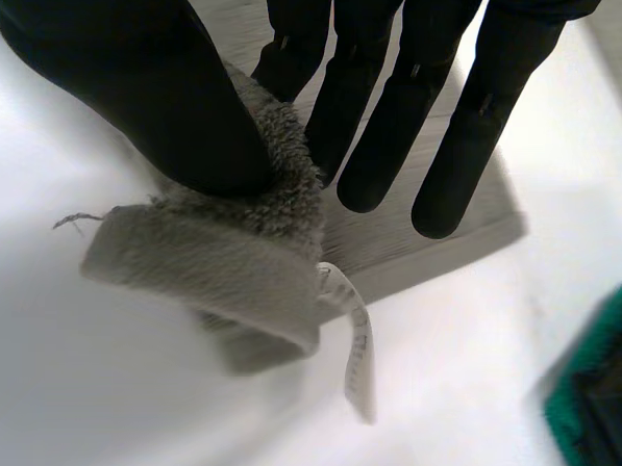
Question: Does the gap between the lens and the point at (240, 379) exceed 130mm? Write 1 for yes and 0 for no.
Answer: 1

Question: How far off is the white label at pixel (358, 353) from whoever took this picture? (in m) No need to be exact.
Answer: 0.22m

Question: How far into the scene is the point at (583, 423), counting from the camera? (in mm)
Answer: 267mm

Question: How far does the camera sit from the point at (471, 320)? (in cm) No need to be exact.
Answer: 27cm

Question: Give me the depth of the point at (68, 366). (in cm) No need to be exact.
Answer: 16cm

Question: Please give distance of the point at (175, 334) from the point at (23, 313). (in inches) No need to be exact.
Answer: 2in

